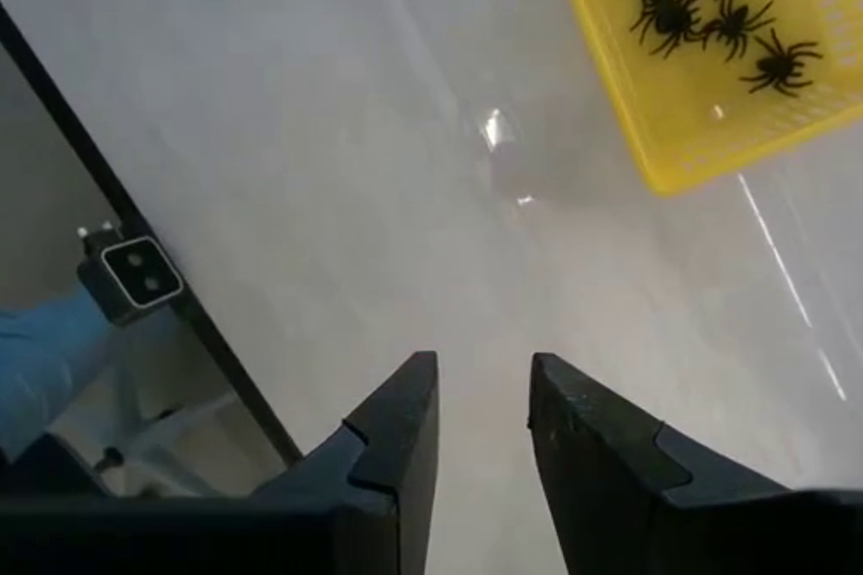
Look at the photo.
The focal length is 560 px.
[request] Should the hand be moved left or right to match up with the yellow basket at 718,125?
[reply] In the photo, the yellow basket at 718,125 is found to the right of the gripper.
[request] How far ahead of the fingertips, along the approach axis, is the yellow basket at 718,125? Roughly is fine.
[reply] Projected onto the approach axis, the distance from the fingertips to the yellow basket at 718,125 comes to 8 inches.
